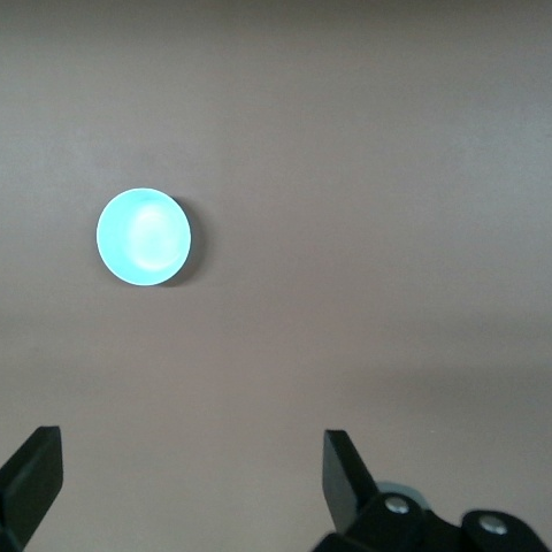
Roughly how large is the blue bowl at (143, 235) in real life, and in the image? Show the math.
Actual size ~ 12.3 cm
Edge pixels: (143, 189), (143, 285)
Apparent size = 285 - 189 = 96 px
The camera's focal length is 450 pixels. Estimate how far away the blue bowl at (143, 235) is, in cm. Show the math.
Depth = focal length * actual size / apparent size = 450 * 12.3 / 96 = 57.7 cm
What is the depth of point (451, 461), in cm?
57.9
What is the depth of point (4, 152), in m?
0.607
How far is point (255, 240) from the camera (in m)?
0.577
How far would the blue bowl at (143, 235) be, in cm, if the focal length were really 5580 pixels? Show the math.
Depth = focal length * actual size / apparent size = 5580 * 12.3 / 96 = 714.9 cm
